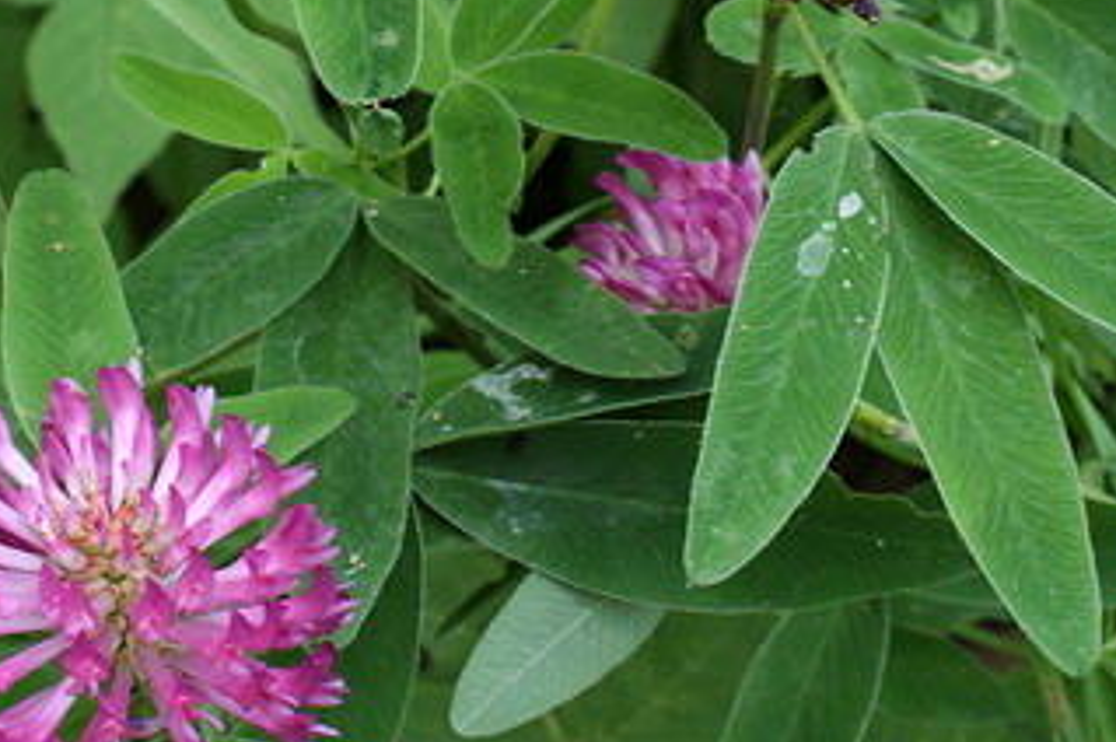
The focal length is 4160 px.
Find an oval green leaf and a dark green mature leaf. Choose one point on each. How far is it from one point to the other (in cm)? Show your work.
Oval green leaf: at (988, 428), depth ≈ 30.5 cm
Dark green mature leaf: at (641, 523), depth ≈ 32.4 cm
Gap across the image ≈ 2.6 cm
Depth gap = 32.4 - 30.5 = 1.9 cm
Distance = sqrt(gap across the image^2 + depth gap^2) = sqrt(2.6^2 + 1.9^2) = 3.2 cm
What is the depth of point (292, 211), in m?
0.33
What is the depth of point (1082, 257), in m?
0.31
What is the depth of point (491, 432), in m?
0.33
